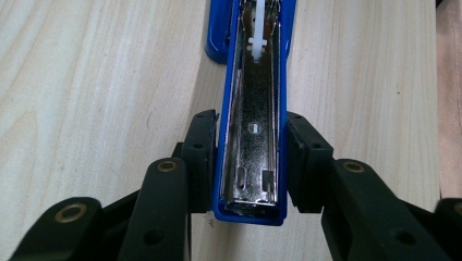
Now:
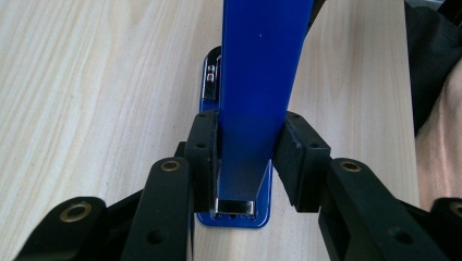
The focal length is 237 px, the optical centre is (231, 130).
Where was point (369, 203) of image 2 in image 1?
on the gripper
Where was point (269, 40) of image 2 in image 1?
moved
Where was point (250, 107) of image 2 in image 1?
moved
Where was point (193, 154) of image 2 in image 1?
on the gripper
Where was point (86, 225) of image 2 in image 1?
on the gripper
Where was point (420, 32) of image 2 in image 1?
out of view
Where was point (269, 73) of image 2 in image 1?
moved
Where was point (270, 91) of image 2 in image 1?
moved
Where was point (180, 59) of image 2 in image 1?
out of view
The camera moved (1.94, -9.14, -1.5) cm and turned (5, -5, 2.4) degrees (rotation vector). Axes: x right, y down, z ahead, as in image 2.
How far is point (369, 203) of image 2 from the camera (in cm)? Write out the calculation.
Match in image 1: it moves with the camera, so can't triangulate
Estimated depth ~ 5.7 cm
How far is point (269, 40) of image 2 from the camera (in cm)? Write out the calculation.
Match in image 1: it moved, so can't triangulate
Estimated depth ~ 6.9 cm
